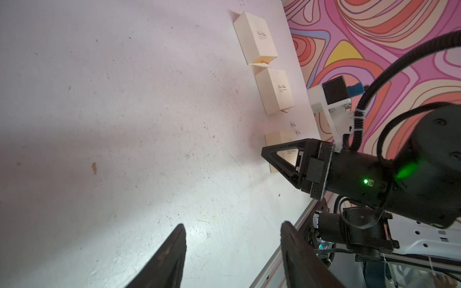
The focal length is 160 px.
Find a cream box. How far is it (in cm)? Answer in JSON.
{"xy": [274, 91], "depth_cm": 34.9}
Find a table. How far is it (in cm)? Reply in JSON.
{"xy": [124, 99], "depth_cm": 17.5}
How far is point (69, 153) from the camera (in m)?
0.137
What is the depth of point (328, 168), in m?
0.196
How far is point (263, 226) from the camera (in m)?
0.288
